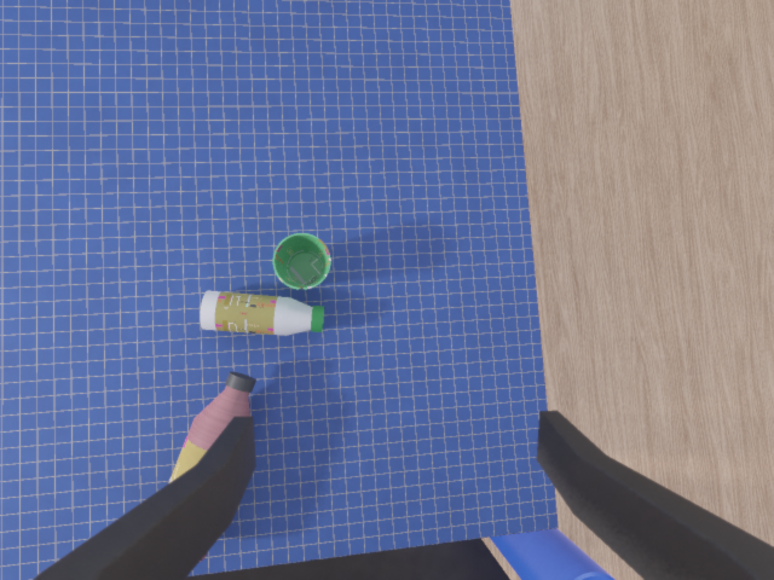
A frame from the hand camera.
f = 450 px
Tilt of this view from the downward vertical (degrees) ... 9°
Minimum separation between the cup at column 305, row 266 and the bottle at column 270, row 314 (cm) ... 1.4 centimetres
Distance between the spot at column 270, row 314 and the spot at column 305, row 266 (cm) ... 7.9 centimetres
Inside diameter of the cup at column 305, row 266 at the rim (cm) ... 5.6 centimetres
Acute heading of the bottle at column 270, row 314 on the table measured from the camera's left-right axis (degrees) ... 5°
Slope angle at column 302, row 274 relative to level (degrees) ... 0°
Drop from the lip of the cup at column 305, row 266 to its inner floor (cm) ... 6.2 centimetres
